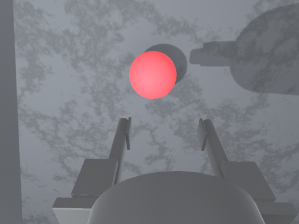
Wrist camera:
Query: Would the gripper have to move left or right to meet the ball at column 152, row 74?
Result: Left
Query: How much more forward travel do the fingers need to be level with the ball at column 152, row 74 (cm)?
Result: About 10.3 cm
